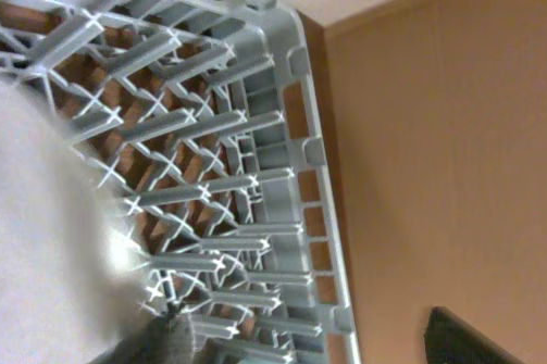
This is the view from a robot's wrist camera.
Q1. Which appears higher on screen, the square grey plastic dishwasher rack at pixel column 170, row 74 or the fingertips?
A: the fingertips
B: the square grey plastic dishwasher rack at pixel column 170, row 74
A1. B

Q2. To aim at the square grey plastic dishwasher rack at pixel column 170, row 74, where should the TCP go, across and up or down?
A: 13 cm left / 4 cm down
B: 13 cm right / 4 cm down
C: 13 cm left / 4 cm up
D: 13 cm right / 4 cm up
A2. C

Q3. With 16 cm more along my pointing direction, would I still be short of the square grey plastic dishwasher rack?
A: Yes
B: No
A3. A

